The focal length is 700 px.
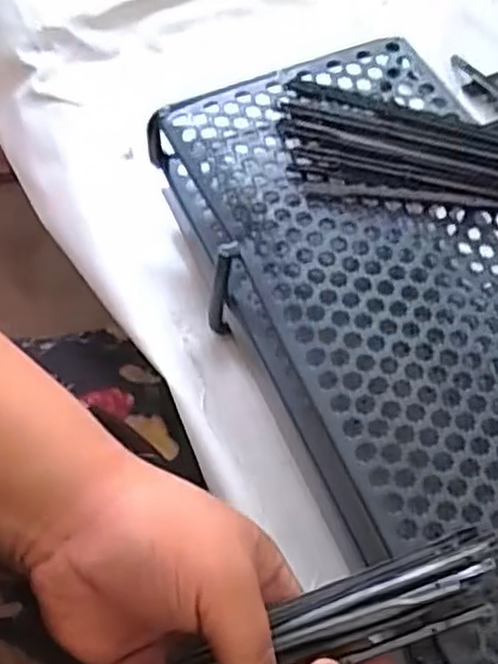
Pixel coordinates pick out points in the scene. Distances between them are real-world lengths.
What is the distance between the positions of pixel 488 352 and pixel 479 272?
0.04 meters

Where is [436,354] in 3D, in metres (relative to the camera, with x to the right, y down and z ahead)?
(0.082, 0.012, 0.309)

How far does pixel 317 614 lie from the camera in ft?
0.84

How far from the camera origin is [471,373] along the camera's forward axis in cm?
30.4

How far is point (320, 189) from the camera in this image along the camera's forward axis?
35.0 cm

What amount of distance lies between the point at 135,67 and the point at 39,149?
0.09m

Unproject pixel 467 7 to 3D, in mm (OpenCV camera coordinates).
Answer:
(156, -223, 547)

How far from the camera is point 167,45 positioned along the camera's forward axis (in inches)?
20.74

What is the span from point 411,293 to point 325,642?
0.16 metres

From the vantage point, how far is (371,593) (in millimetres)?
256

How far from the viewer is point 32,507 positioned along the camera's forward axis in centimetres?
24.6

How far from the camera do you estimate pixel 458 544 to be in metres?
0.26

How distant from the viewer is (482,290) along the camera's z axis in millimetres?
327

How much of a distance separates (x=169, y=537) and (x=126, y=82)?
36.4cm

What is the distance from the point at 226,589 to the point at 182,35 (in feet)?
1.38

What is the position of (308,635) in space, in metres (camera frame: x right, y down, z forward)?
(0.023, 0.117, 0.249)

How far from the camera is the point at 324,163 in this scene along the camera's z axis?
14.00 inches
